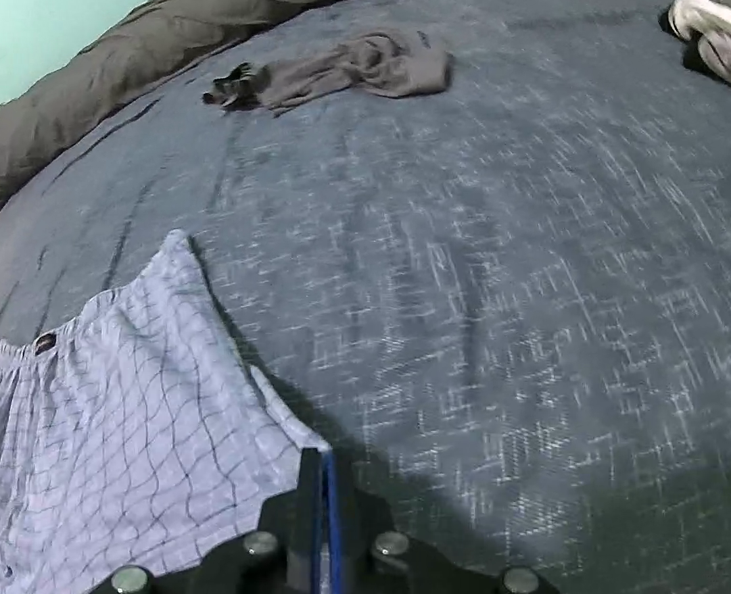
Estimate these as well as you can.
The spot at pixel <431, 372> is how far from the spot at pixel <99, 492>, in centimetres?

About 18.6 centimetres, straight-line.

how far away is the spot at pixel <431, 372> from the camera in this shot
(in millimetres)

Around 168 millimetres.

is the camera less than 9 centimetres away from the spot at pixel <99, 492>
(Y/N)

N

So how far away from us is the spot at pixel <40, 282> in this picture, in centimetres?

37.7 centimetres.

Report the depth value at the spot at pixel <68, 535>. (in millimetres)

The spot at pixel <68, 535> sits about 164 millimetres away.

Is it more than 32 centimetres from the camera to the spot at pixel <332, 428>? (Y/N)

N

